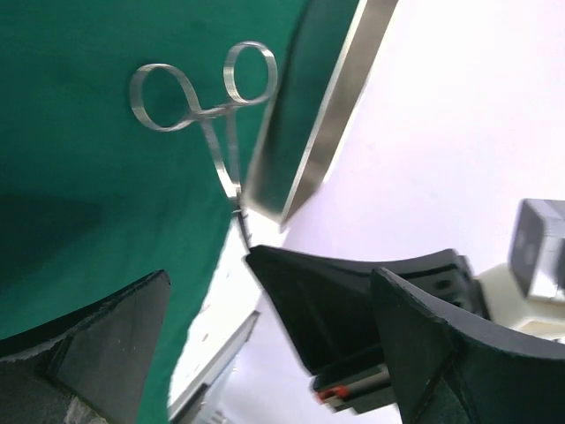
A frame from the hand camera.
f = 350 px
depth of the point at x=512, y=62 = 0.487 m
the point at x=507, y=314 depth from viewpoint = 0.158 m
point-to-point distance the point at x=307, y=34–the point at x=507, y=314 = 0.205 m
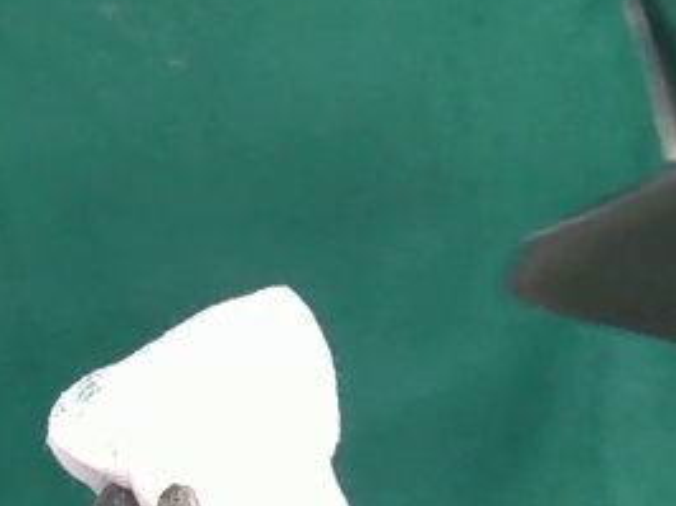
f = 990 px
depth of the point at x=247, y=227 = 0.307 m
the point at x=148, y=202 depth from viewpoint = 0.285 m
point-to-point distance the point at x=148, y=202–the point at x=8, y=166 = 0.043 m
